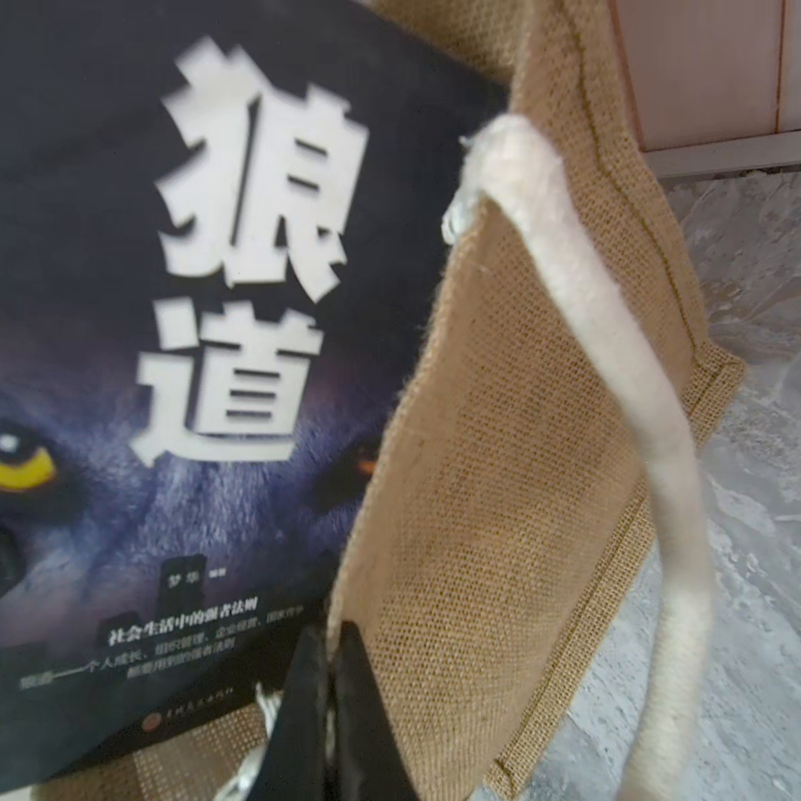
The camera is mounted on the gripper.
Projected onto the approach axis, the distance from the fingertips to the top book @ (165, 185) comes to 31 millimeters.
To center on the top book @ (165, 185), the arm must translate left.
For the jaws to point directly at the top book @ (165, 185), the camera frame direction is up.
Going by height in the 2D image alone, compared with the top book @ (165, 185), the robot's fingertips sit lower.
